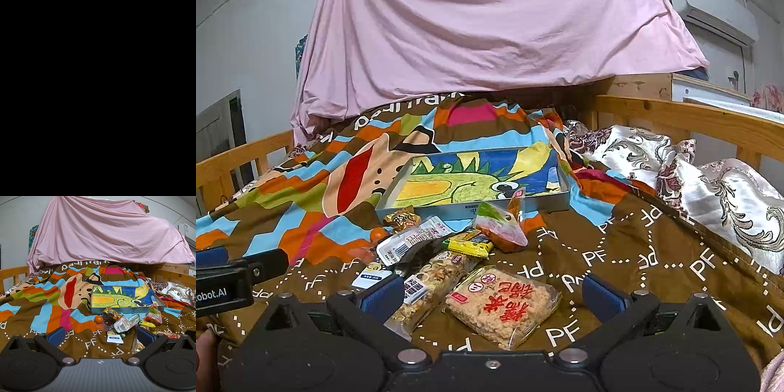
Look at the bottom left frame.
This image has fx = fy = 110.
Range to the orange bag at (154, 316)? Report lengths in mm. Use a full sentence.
The camera sees the orange bag at (154, 316) at a depth of 347 millimetres.
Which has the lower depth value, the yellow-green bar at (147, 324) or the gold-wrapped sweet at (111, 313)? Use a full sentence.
Between the yellow-green bar at (147, 324) and the gold-wrapped sweet at (111, 313), the lens is nearest to the yellow-green bar.
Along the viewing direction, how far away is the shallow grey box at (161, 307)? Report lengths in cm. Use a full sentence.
In camera coordinates, the shallow grey box at (161, 307) has a depth of 45.6 centimetres.
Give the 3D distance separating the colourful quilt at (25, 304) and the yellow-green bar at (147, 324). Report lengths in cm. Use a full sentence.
The actual distance between the colourful quilt at (25, 304) and the yellow-green bar at (147, 324) is close to 41.8 centimetres.
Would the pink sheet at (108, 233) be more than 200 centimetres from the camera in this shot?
no
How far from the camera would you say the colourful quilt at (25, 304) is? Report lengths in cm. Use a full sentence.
From the lens, the colourful quilt at (25, 304) is about 33.0 centimetres away.
